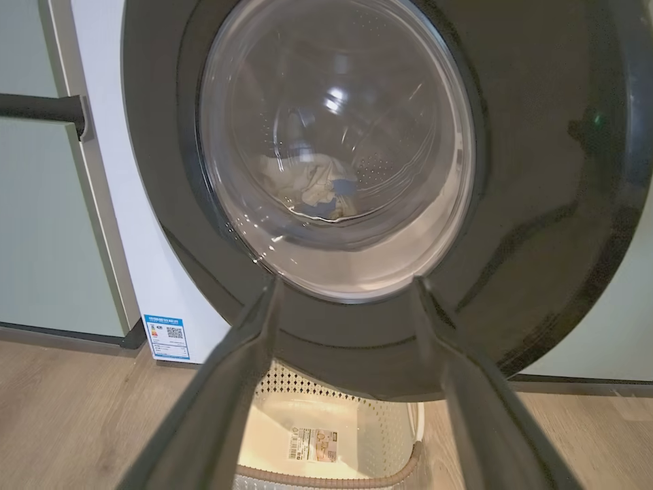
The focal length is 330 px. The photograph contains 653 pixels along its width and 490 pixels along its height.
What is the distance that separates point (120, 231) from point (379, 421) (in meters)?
0.529

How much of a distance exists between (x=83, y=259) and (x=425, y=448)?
2.148 feet

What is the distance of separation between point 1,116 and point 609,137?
2.127 ft

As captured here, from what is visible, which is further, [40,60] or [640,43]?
[40,60]

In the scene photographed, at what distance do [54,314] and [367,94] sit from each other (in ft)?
2.188

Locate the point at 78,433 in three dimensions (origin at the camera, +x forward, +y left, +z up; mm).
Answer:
(576, 424, -323)

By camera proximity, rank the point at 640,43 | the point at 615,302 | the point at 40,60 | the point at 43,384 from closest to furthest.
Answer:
the point at 640,43 < the point at 40,60 < the point at 615,302 < the point at 43,384

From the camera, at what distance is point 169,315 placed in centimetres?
59.3

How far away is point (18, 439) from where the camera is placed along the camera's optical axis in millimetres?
562

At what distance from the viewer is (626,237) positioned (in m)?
0.171

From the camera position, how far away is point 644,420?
25.54 inches

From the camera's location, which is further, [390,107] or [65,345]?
[65,345]

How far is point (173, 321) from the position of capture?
0.600m

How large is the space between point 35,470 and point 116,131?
0.546 metres

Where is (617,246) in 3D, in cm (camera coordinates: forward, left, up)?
(17.4, -16.5, -0.1)

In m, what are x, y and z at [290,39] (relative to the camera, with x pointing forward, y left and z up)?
(0.368, 0.041, 0.232)

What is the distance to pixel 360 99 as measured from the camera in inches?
15.60

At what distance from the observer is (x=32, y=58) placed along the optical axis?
390mm

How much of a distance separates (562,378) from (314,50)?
0.746 metres

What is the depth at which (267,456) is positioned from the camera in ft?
1.795

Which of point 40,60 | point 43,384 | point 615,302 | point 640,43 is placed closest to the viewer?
point 640,43

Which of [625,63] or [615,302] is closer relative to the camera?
[625,63]

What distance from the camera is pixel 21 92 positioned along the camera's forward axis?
0.413 meters
